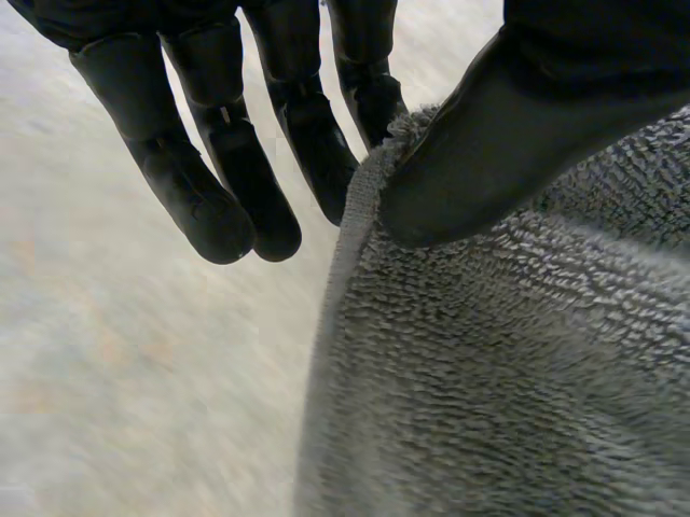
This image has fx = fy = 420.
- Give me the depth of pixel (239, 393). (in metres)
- 0.528 m
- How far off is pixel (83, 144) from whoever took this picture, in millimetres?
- 564 mm
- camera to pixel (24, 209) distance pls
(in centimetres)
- 53.3 cm
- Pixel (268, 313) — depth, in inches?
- 21.9 in
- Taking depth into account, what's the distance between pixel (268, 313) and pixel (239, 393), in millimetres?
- 106 mm
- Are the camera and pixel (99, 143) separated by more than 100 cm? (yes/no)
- no
